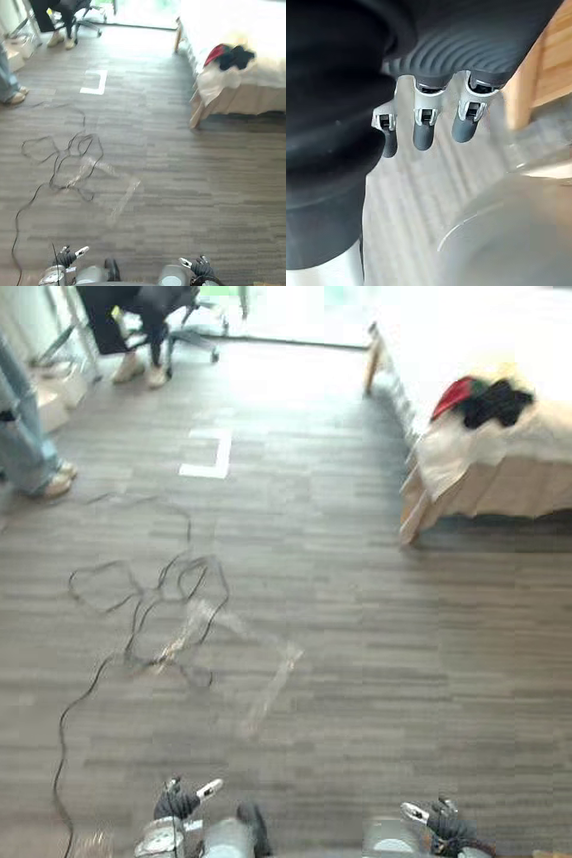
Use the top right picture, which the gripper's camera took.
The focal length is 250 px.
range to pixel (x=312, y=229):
5.8 cm
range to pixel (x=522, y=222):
11.1 cm
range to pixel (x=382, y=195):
66.6 cm
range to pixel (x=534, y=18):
7.3 cm
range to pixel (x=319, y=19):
4.5 cm
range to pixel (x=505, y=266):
9.2 cm
